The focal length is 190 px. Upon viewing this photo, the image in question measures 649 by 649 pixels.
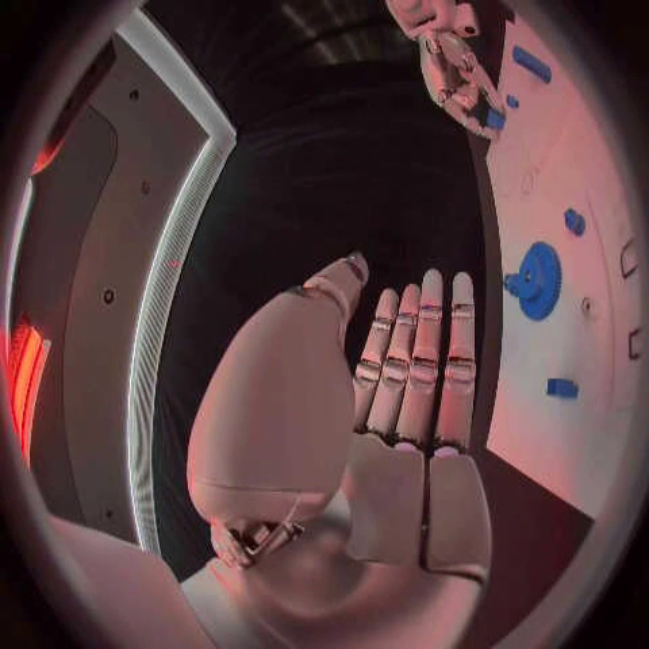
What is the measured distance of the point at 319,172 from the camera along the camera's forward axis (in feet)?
2.211

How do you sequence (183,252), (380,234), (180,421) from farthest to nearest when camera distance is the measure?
(183,252) → (180,421) → (380,234)

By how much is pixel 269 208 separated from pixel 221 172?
0.758 meters

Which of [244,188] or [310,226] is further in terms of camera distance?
[244,188]

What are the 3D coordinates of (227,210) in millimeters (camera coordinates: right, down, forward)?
(-551, -506, 838)

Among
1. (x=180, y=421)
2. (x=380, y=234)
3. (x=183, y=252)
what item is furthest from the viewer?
(x=183, y=252)

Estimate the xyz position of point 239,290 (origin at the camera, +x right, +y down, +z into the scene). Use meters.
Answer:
(-0.351, -0.113, 0.673)

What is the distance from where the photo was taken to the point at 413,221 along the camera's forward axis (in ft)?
1.761

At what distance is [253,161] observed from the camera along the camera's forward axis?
87.8 centimetres

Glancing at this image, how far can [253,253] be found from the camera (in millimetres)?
690

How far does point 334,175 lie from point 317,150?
206 mm

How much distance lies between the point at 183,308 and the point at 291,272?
697 mm

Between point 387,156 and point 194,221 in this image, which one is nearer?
point 387,156

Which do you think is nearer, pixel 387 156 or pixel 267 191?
pixel 387 156

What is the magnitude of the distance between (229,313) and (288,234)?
341mm

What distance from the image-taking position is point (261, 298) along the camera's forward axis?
0.628 m

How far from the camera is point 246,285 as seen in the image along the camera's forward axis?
2.181 feet

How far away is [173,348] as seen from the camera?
786mm

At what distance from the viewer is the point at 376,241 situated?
1.695 feet

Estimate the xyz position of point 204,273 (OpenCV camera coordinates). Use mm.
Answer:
(-624, -210, 787)

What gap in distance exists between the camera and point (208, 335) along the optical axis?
691 mm

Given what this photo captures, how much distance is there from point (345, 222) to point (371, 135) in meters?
0.425

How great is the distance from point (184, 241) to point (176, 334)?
1.600 feet
